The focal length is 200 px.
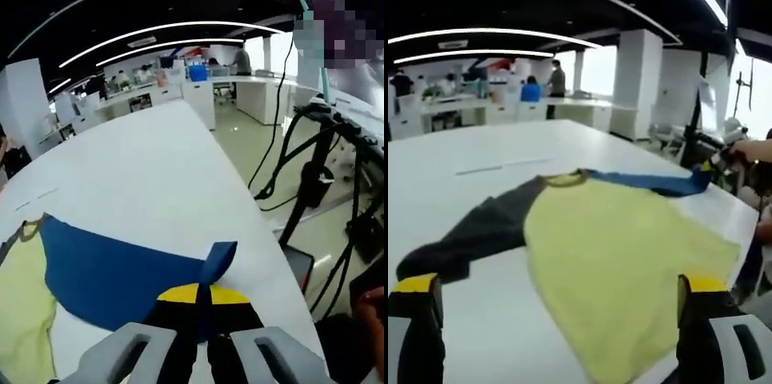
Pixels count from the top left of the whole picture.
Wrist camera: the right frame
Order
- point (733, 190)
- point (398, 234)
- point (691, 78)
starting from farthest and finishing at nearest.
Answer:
point (691, 78)
point (733, 190)
point (398, 234)

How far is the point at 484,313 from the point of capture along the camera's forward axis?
0.594 feet

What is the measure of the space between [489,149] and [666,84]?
5204 millimetres

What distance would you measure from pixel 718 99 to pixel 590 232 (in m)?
4.96

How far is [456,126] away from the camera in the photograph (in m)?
3.93

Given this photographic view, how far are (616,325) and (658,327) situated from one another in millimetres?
53

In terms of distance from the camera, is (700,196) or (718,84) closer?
(700,196)

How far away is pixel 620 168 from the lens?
2.015 feet

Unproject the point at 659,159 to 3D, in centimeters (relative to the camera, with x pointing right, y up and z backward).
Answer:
(31.7, 12.6, -76.3)

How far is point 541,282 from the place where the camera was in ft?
0.78

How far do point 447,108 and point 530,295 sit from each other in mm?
2582

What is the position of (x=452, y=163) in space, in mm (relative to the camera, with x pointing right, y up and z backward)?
(-372, 85, -512)

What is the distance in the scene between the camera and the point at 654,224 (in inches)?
14.73

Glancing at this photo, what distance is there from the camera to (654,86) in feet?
13.40

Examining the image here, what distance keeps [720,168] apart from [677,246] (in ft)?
1.16

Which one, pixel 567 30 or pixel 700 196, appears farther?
pixel 567 30

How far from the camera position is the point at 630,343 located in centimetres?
17.2

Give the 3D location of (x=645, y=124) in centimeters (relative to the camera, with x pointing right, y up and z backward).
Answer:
(149.3, 151.6, -428.8)

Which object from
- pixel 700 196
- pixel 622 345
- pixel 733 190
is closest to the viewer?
pixel 622 345

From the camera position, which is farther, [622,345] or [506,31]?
[506,31]

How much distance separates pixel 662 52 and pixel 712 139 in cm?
521.7

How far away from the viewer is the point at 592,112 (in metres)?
2.99

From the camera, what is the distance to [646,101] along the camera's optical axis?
411.0 cm
